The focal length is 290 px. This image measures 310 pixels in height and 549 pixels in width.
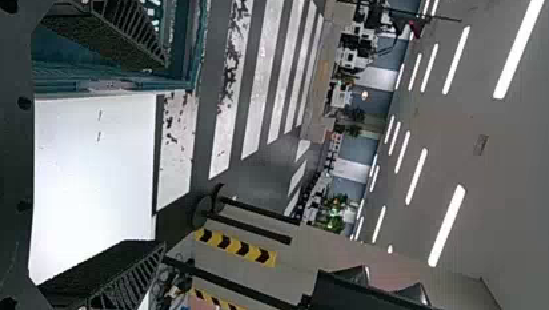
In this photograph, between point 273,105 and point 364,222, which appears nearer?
point 273,105

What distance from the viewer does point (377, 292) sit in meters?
1.634

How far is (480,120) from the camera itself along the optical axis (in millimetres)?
3726

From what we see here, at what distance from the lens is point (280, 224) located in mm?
3200

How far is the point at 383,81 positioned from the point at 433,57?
639.9 cm

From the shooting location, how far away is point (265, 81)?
3.529 metres

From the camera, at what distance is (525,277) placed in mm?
2216

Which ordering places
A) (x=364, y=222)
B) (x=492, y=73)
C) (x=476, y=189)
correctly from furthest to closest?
1. (x=364, y=222)
2. (x=492, y=73)
3. (x=476, y=189)

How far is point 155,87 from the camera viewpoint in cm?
35.8

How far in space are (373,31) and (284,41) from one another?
644.9 cm

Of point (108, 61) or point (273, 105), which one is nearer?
point (108, 61)

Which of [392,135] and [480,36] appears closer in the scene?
[480,36]

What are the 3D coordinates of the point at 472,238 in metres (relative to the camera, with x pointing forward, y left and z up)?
(3.123, -2.163, -0.920)

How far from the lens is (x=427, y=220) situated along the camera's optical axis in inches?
185.15

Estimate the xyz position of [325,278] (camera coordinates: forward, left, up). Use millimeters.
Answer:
(1697, -302, -732)

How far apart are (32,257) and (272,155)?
14.120 ft

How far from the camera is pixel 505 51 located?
11.664ft

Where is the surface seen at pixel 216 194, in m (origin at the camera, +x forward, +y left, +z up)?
(2.926, 0.586, -0.405)

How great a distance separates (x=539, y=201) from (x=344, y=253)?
1644mm

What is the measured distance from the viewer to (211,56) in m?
2.192

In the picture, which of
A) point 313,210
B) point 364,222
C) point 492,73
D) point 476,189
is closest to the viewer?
point 476,189

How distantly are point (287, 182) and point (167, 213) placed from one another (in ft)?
14.910

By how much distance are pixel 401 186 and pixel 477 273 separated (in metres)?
4.410
